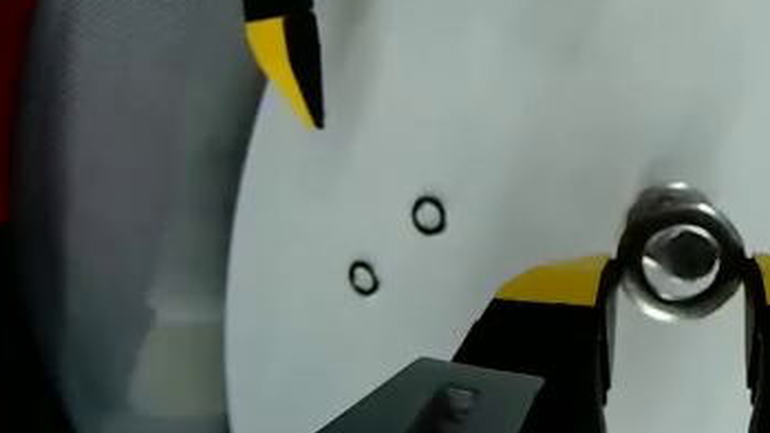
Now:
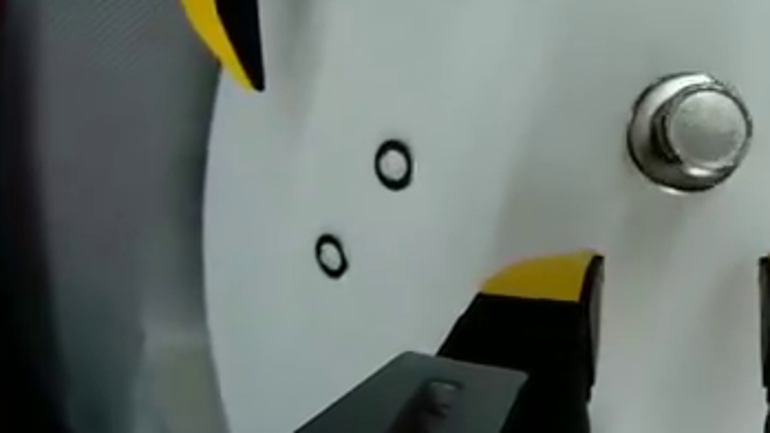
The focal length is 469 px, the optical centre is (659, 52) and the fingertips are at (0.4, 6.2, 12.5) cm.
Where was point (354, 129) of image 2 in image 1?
[393, 173]
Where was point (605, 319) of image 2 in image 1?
[617, 336]
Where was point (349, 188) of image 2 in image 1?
[385, 225]
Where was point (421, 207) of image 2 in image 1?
[449, 250]
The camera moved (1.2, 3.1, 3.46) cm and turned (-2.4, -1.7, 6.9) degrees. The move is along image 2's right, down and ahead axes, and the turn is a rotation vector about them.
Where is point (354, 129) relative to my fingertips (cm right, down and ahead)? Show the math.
Same point in image 1: (393, 173)
Lens distortion: too large to triangulate
Estimated depth ≈ 15.1 cm
Right of the camera ≈ -11.8 cm
Down from the camera ≈ 3.0 cm
Offset = (right, down, depth) - fingertips = (-11.8, 3.0, 15.1) - (0.4, 6.2, 12.5) = (-12.2, -3.2, 2.6) cm
Between the fingers? no
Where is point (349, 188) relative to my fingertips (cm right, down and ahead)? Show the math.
Same point in image 1: (385, 225)
Lens distortion: too large to triangulate
Estimated depth ≈ 14.6 cm
Right of the camera ≈ -11.9 cm
Down from the camera ≈ 5.2 cm
Offset = (right, down, depth) - fingertips = (-11.9, 5.2, 14.6) - (0.4, 6.2, 12.5) = (-12.3, -1.0, 2.1) cm
Between the fingers? no
